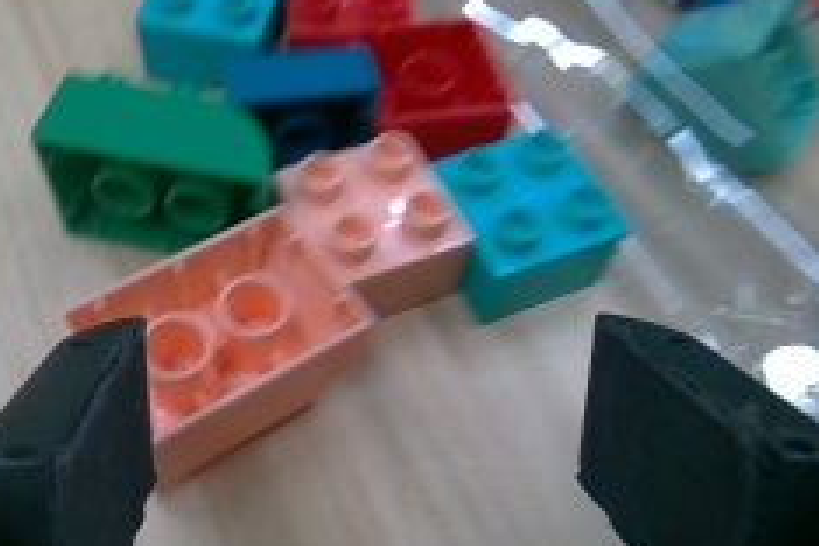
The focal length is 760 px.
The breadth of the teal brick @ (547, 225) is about 0.029 metres.
